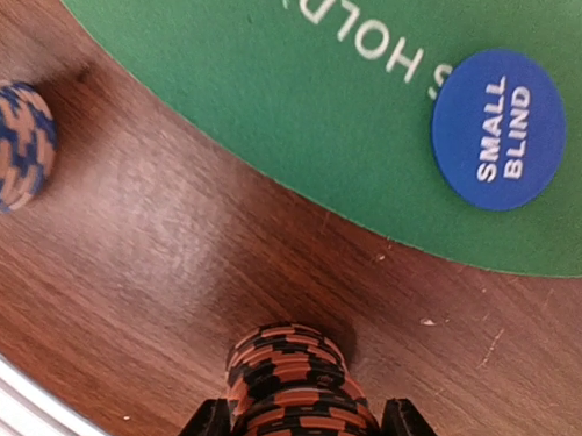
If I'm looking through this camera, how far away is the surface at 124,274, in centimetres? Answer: Somewhere near 11.9 cm.
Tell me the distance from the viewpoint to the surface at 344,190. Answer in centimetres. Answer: It's roughly 11.1 cm from the lens.
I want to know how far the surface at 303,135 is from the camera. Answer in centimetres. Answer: It's roughly 10.7 cm from the lens.
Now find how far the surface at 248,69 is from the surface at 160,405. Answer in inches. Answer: ~4.8 in
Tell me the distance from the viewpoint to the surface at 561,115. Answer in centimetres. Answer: 10.2 cm, roughly.
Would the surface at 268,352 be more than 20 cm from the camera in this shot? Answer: No.
